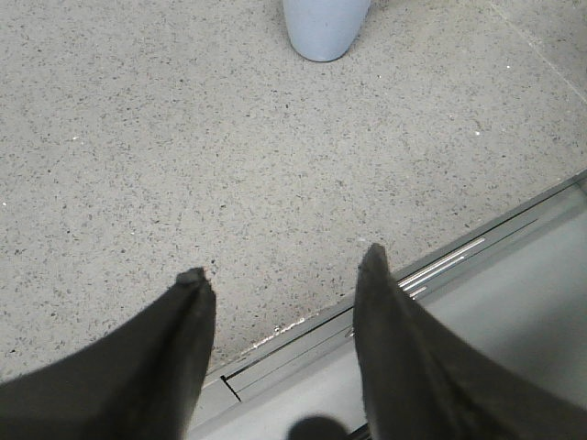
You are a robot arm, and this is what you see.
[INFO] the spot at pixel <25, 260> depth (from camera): 30 cm.
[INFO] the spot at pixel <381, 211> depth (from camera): 33 cm.
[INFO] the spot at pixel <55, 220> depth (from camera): 31 cm.
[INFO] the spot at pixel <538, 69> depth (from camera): 40 cm.
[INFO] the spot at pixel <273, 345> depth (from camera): 29 cm.
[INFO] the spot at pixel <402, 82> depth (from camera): 39 cm.
